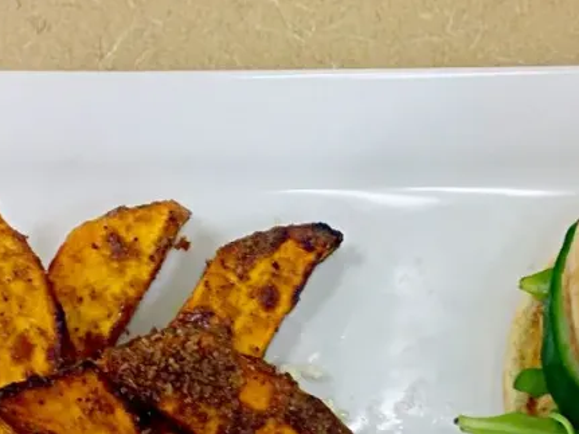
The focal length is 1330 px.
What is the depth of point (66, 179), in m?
0.379
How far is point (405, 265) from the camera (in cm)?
38.4
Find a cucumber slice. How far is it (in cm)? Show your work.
Pixel: (564, 356)
Edges: (567, 230), (578, 429)
Size in the image = sqrt((578 - 567)^2 + (429 - 230)^2) = 199 px
Actual size: about 5.0 cm
Distance from the camera = focal length * actual size / size in the image = 1330 * 5.0 / 199 = 33.4 cm
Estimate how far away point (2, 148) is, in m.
0.376
